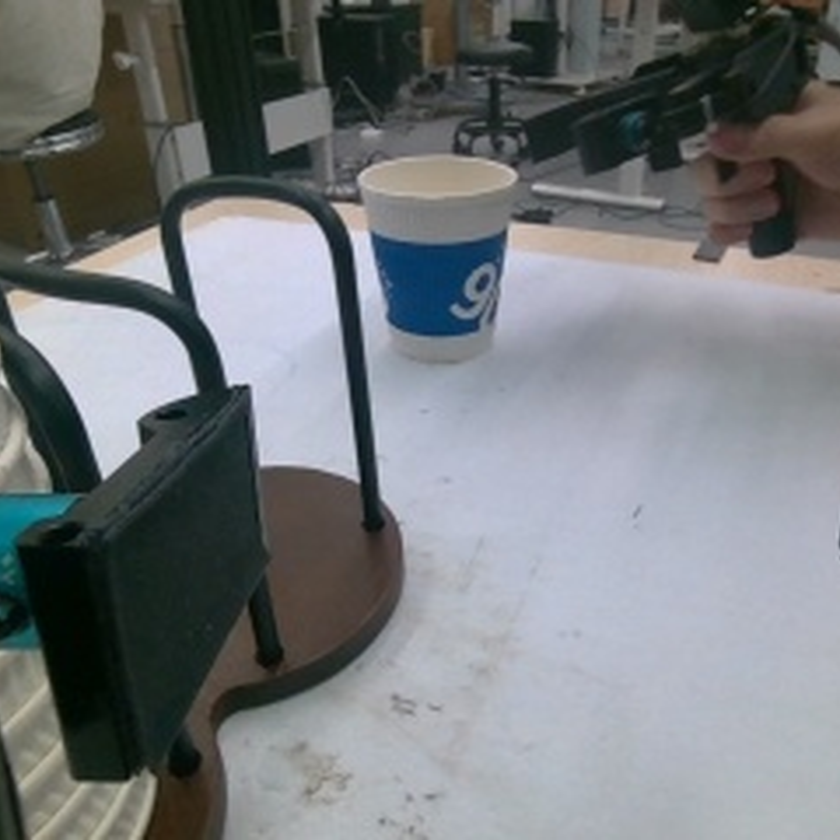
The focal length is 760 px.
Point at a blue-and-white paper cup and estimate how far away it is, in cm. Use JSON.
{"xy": [446, 253], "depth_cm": 37.2}
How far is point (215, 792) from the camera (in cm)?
19.4
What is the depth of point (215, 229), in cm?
58.7
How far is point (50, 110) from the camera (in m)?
1.612
